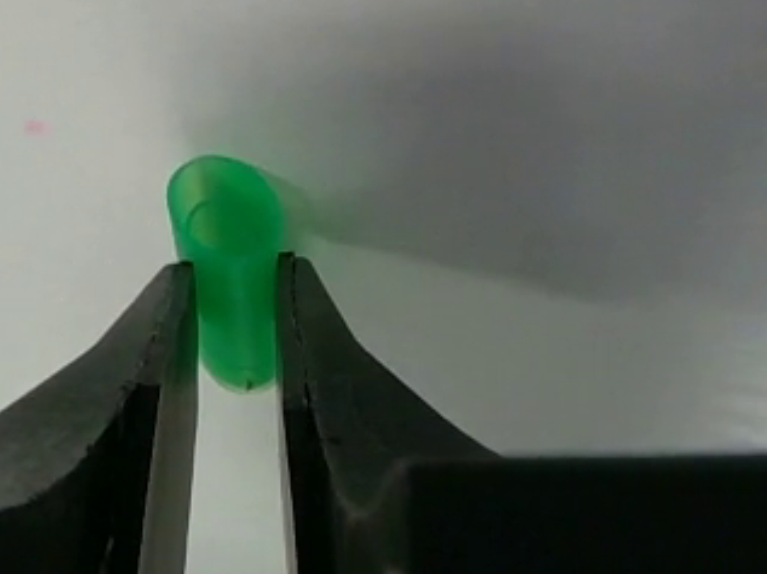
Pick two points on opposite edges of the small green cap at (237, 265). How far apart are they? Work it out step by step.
Physical size: about 3.8 cm
Edge pixels: (214, 157), (265, 387)
Size in the image = sqrt((265 - 214)^2 + (387 - 157)^2) = 236 px
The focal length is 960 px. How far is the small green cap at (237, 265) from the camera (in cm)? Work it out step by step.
Depth = focal length * physical size / size in the image = 960 * 3.8 / 236 = 15.5 cm
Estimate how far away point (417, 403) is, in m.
0.089
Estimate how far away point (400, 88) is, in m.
0.135
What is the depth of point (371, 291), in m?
0.160
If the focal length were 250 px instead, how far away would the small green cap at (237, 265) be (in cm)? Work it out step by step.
Depth = focal length * physical size / size in the image = 250 * 3.8 / 236 = 4.0 cm
